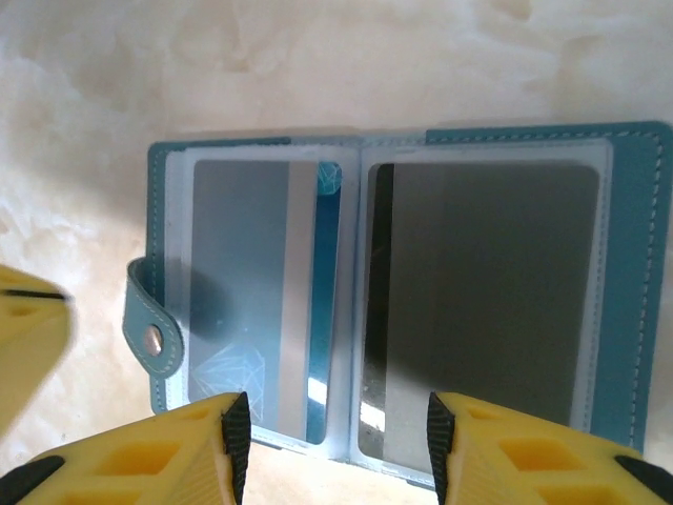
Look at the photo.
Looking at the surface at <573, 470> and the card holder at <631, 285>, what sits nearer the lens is the surface at <573, 470>.
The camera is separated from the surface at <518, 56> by eleven centimetres.
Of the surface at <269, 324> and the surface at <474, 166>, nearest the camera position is the surface at <474, 166>.
